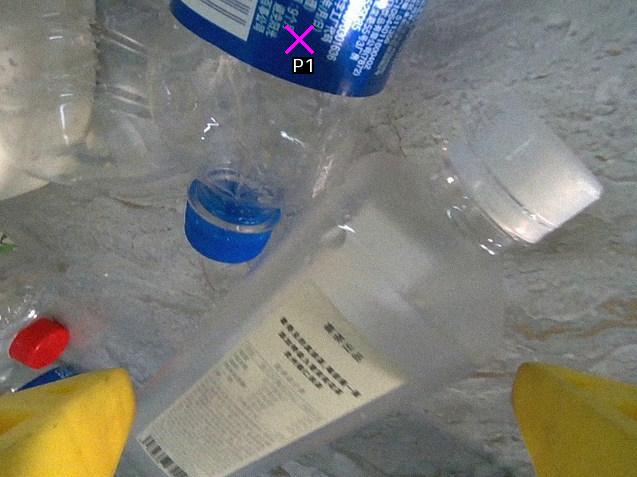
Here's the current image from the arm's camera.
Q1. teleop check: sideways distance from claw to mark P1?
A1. 0.5 centimetres left

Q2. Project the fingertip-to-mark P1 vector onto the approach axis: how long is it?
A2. 1.5 centimetres

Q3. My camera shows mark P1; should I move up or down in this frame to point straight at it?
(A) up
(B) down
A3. A

